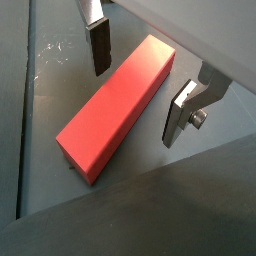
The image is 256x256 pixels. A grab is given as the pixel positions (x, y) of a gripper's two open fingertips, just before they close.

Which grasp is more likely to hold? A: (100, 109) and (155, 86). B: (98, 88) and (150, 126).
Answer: B

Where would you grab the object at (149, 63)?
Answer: [[92, 86], [161, 121]]

